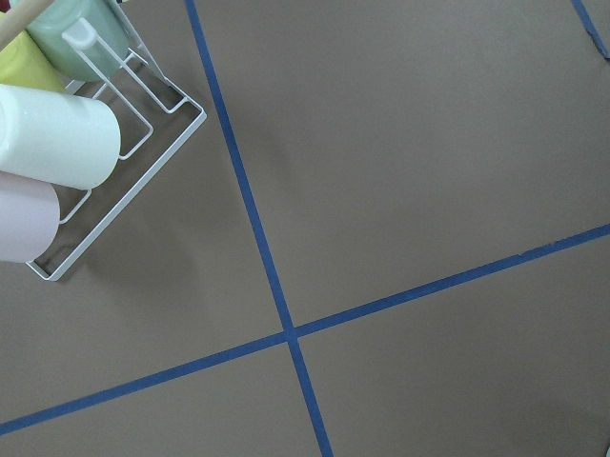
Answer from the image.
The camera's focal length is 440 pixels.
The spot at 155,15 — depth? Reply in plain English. 488 millimetres from the camera.
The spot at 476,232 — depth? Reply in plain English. 436 millimetres from the camera.
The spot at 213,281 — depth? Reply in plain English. 436 millimetres from the camera.
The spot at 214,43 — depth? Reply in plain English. 480 millimetres from the camera.
